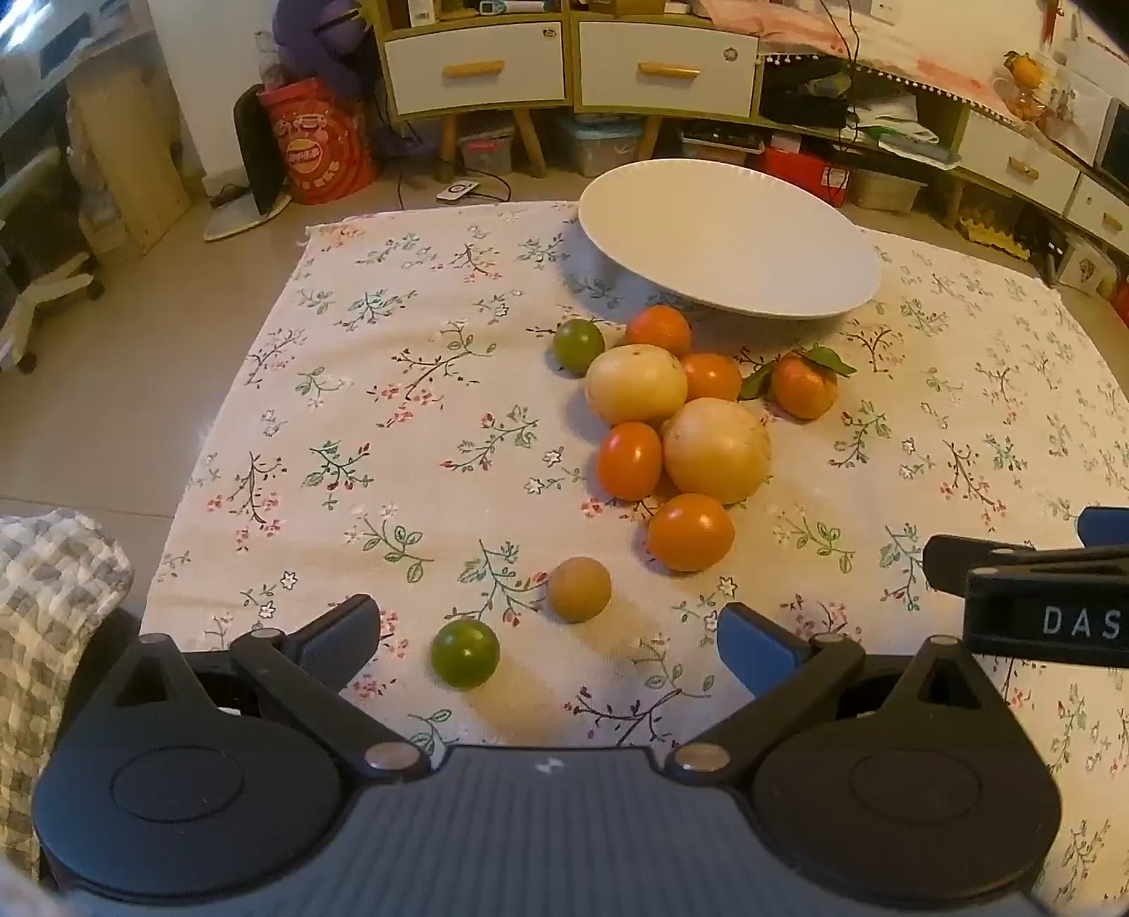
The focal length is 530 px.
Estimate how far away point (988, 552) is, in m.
0.11
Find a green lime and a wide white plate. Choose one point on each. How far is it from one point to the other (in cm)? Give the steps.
Green lime: at (464, 651), depth ≈ 18.7 cm
Wide white plate: at (719, 233), depth ≈ 35.5 cm
Difference across the image ≈ 30.0 cm
Depth difference = 35.5 - 18.7 = 16.8 cm
Distance = sqrt(difference across the image^2 + depth difference^2) = sqrt(30.0^2 + 16.8^2) = 34.4 cm
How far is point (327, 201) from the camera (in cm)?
111.0
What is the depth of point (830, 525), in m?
0.23
